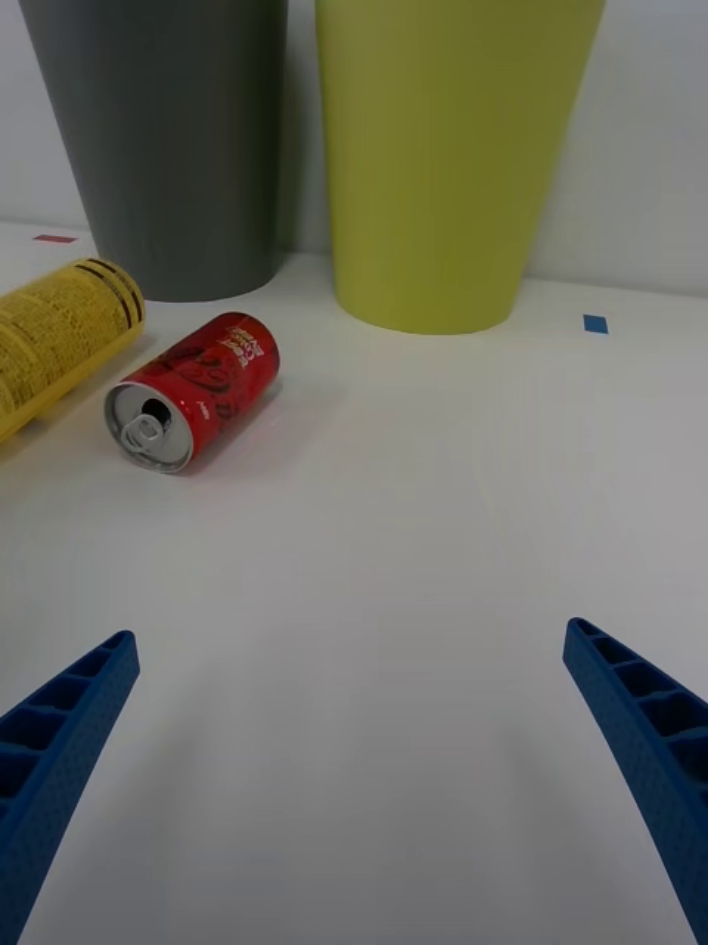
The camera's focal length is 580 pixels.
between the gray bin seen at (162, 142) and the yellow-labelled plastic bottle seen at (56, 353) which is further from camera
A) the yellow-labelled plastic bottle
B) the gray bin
B
